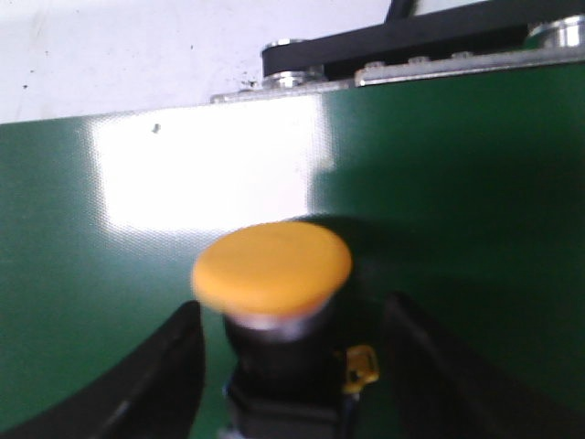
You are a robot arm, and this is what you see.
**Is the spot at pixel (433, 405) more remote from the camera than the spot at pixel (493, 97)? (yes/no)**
no

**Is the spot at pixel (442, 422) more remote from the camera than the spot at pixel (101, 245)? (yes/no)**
no

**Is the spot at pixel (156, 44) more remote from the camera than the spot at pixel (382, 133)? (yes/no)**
yes

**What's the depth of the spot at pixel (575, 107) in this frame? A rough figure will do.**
138 mm

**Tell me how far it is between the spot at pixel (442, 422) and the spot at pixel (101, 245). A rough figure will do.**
129 mm

